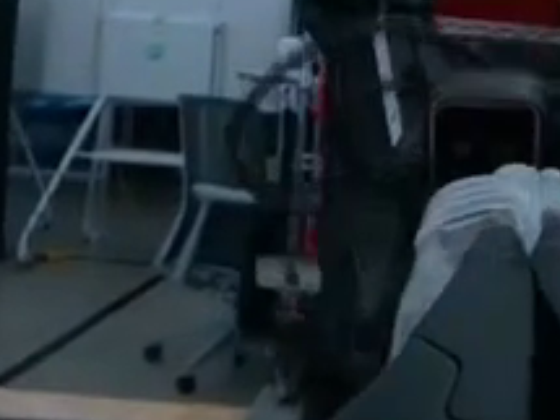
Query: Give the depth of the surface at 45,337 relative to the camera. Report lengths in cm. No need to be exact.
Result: About 361cm
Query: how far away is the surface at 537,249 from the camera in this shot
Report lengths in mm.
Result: About 94mm
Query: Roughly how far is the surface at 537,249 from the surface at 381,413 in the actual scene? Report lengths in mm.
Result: About 40mm
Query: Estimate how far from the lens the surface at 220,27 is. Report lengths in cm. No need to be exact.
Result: About 487cm
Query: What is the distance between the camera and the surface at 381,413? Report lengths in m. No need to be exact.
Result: About 0.06m
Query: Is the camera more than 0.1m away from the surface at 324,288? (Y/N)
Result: Y
